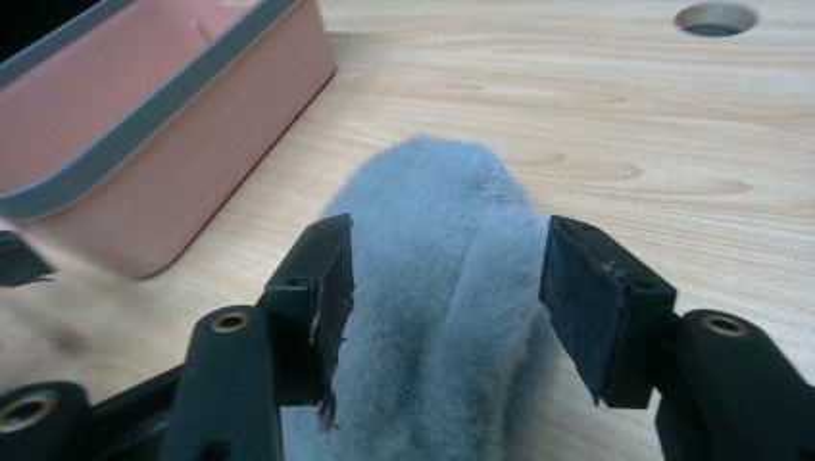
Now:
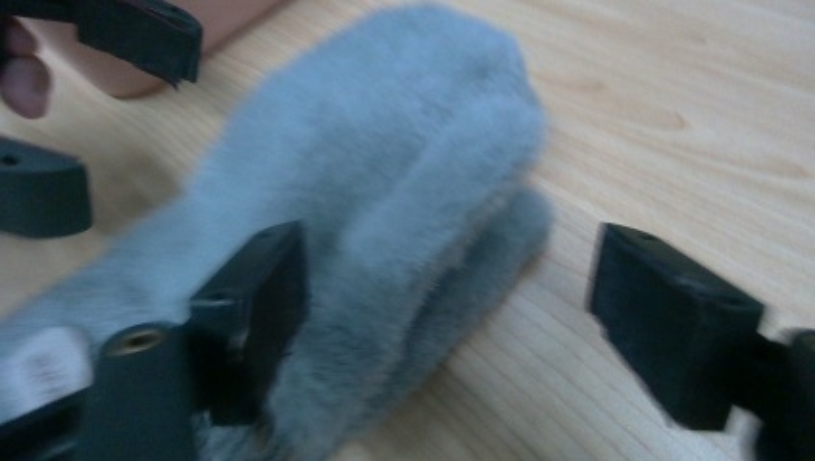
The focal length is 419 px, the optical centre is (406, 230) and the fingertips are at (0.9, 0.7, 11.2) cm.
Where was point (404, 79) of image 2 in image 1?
[421, 212]
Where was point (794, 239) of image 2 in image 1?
[763, 243]
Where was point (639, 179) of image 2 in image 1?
[623, 227]
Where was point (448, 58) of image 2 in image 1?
[448, 183]
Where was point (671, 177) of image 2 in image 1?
[647, 218]
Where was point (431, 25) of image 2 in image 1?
[426, 160]
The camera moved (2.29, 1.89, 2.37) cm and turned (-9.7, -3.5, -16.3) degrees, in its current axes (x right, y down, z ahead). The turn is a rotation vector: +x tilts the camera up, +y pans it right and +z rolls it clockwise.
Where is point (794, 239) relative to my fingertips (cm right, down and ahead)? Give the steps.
Same point in image 1: (763, 243)
Lens distortion: small
Corrected for the turn = (763, 243) rotated by (9.7, 3.5, 16.3) degrees = (796, 280)
Parallax in y = 280 − 239 = 41 px
Pixels from centre = 280 − 230 = 50 px
Depth = (focal length × move down − pixels from centre × move ahead) / parallax = (419 × 1.89 − 50 × 2.37) / 41 = (791.91 − 118.5) / 41 = 673.41 / 41 = 16.4 cm
Right of the camera = (x − centre x) × depth / focal length = (794 − 406) × 16.4 / 419 = 15.2 cm
Down from the camera = (y − centre y) × depth / focal length = (239 − 230) × 16.4 / 419 = 0.4 cm
Offset = (right, down, depth) − fingertips = (15.2, 0.4, 16.4) − (0.9, 0.7, 11.2) = (14.3, -0.3, 5.2) cm
Is that point where the fingertips would close? no
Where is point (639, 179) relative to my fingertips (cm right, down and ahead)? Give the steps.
Same point in image 1: (623, 227)
Lens distortion: small
Corrected for the turn = (623, 227) rotated by (9.7, 3.5, 16.3) degrees = (659, 223)
Parallax in y = 223 − 179 = 44 px
Pixels from centre = 223 − 230 = -7 px
Depth = (focal length × move down − pixels from centre × move ahead) / parallax = (419 × 1.89 − (-7) × 2.37) / 44 = (791.91 − (-16.59)) / 44 = 808.5 / 44 = 18.4 cm
Right of the camera = (x − centre x) × depth / focal length = (639 − 406) × 18.4 / 419 = 10.2 cm
Down from the camera = (y − centre y) × depth / focal length = (179 − 230) × 18.4 / 419 = -2.2 cm
Offset = (right, down, depth) − fingertips = (10.2, -2.2, 18.4) − (0.9, 0.7, 11.2) = (9.3, -2.9, 7.2) cm
Is that point where the fingertips would close? no
